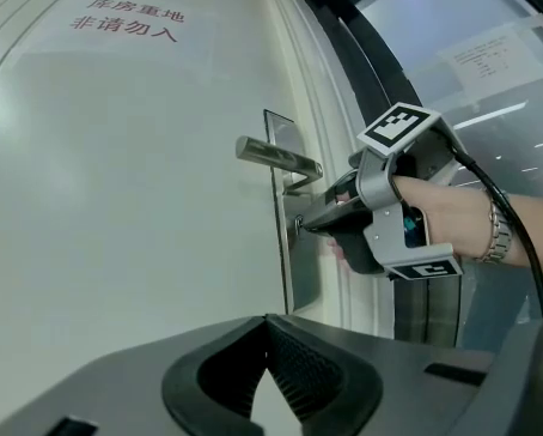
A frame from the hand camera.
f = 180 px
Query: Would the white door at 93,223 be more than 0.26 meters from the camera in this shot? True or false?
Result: false
